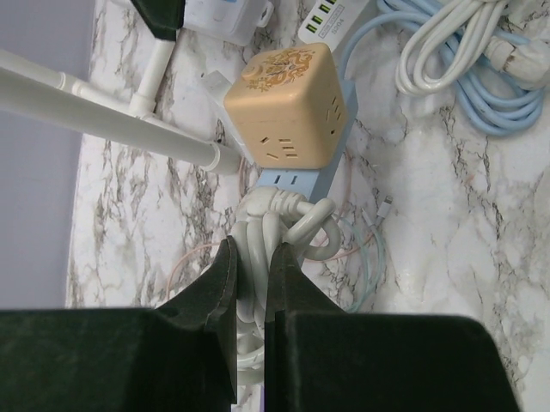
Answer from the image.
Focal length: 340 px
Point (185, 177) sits 0.467 m from the camera.
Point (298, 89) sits 0.179 m from the camera.
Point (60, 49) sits 0.578 m from the camera.
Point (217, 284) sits 0.096 m from the camera.
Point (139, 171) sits 0.519 m from the camera.
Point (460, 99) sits 0.297 m from the camera.
